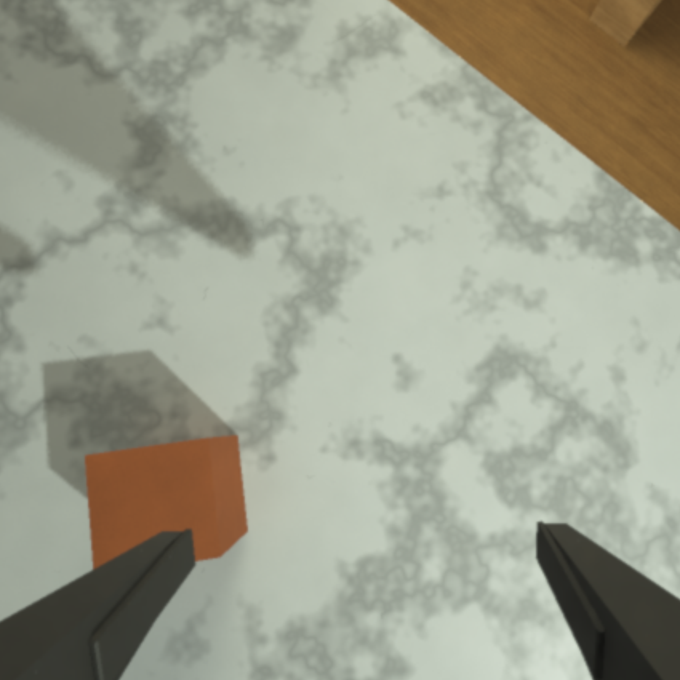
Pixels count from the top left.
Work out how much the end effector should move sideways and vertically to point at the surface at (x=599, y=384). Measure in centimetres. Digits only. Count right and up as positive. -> [+10.7, +1.0]
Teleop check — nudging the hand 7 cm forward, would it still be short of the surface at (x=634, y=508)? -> Yep.
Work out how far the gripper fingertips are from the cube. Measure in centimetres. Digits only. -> 9.9
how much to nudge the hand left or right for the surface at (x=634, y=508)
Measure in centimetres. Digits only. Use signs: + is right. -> +12.2
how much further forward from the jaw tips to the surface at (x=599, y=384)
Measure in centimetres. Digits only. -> 13.0
